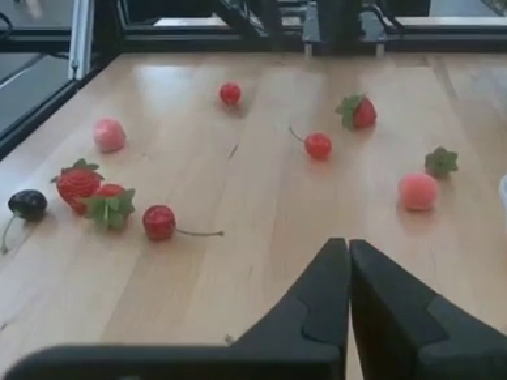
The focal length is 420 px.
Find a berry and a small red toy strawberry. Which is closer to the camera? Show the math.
Berry: pixel (229, 90), depth: about 50.5 cm
Small red toy strawberry: pixel (79, 179), depth: about 34.5 cm
Comparison: 34.5 < 50.5
Closer: small red toy strawberry
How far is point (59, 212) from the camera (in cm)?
35.4
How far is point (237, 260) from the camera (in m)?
0.306
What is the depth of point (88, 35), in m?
0.614
